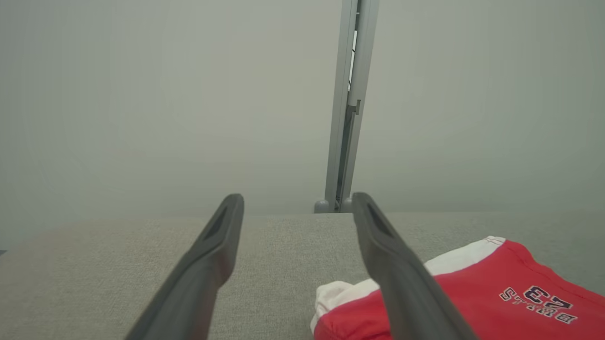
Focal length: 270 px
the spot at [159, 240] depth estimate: 35.5 cm.
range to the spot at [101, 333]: 22.2 cm.
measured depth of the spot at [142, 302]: 25.3 cm.
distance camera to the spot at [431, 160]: 71.2 cm.
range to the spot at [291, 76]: 60.5 cm.
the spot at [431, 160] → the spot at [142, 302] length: 69.1 cm.
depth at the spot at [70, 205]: 69.2 cm.
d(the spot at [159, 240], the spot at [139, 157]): 38.3 cm.
